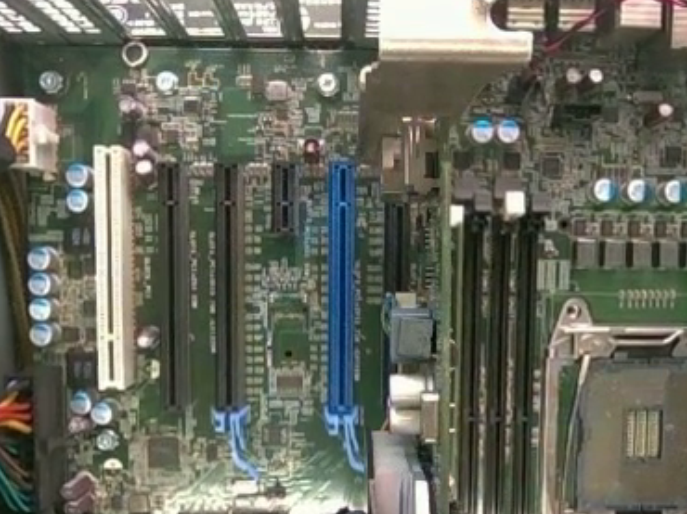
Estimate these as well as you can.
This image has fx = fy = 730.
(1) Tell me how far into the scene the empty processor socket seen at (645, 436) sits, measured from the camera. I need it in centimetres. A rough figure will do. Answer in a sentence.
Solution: The camera sees the empty processor socket seen at (645, 436) at a depth of 27 cm.
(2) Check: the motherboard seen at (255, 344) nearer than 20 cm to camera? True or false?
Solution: false
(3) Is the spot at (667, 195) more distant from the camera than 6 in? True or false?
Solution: true
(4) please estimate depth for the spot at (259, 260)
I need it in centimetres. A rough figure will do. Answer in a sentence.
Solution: The depth of the spot at (259, 260) is 27 cm.
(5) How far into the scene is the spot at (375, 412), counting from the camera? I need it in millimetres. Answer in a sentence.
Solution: The spot at (375, 412) sits 271 mm from the camera.
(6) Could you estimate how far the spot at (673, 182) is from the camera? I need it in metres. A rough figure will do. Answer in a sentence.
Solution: The spot at (673, 182) appears at a camera distance of 0.27 m.
